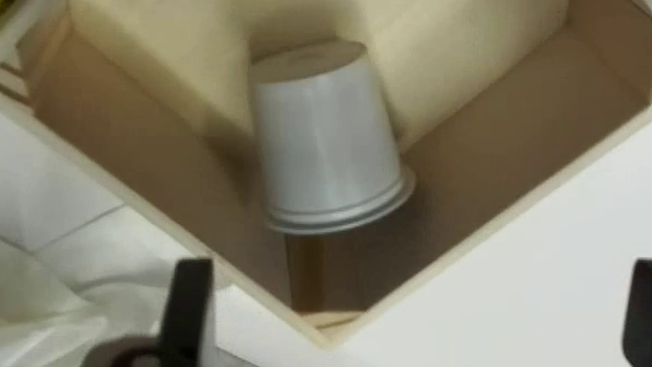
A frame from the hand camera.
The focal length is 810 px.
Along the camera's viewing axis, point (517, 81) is 26.0 cm out.
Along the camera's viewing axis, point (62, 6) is 22.6 cm out.
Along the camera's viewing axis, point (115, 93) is 23.0 cm out.
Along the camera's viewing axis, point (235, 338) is 31.7 cm out.
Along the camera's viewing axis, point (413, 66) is 26.0 cm out.
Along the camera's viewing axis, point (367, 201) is 23.8 cm out.
